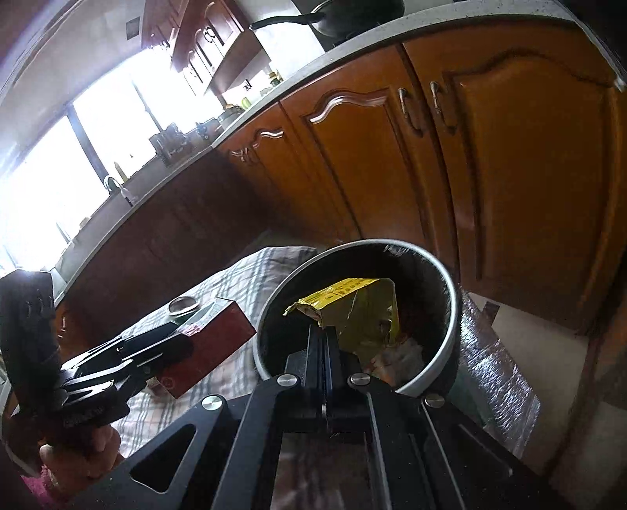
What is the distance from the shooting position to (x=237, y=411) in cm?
6.7

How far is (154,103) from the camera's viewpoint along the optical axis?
1.428 meters

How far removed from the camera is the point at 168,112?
1.541 metres

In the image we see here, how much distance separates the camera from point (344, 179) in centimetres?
72.5

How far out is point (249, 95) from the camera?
1.158 meters

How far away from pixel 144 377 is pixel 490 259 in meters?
0.686

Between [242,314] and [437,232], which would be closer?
[242,314]

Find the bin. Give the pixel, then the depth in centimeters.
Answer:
(451, 326), 16.1 centimeters

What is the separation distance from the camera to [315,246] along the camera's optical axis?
4.266 ft

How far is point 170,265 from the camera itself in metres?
1.380

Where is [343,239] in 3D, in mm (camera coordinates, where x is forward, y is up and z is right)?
(1029, 125, 108)

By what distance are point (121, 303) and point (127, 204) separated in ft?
2.609

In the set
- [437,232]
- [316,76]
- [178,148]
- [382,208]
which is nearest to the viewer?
[316,76]

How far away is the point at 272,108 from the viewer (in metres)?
0.678

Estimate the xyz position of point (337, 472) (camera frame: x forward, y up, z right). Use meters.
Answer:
(0.165, -0.188, 0.018)

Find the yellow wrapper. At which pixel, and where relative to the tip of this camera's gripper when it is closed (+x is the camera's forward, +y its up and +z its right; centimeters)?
(359, 310), offset (-0.1, 1.4, 2.1)

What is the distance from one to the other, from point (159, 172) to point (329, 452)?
6.649 ft

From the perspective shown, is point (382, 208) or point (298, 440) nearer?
point (298, 440)

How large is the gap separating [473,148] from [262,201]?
1218 mm
